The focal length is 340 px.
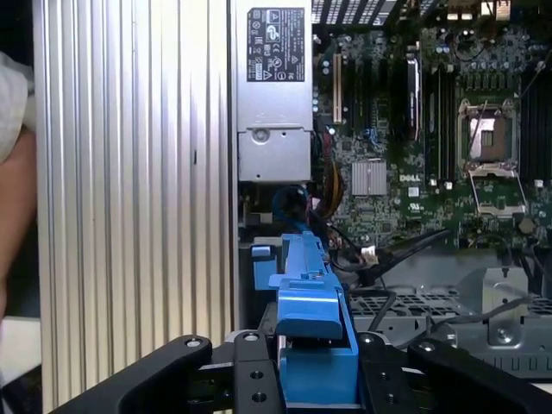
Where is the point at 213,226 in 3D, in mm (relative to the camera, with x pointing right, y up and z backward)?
(-86, -21, -465)

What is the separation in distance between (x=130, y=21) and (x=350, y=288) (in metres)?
0.464

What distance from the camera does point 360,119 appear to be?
1.426ft

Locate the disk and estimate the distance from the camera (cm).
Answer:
(310, 302), 11.1 cm

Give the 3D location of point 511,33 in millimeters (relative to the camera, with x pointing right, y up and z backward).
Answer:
(300, 226, -429)

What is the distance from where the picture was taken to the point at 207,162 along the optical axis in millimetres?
464

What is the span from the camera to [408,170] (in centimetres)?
43.7

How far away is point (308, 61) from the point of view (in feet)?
0.956

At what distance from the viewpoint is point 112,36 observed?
0.459 meters

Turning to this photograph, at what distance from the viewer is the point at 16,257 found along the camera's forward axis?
57.9cm

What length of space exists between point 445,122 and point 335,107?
140 mm

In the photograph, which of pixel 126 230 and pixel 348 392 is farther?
pixel 126 230

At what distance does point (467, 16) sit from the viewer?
0.411 meters

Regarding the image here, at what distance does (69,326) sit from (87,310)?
0.124 ft

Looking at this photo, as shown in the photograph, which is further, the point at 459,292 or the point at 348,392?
the point at 459,292

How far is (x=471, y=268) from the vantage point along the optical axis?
45.5 centimetres

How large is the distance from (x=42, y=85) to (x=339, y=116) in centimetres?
40.4
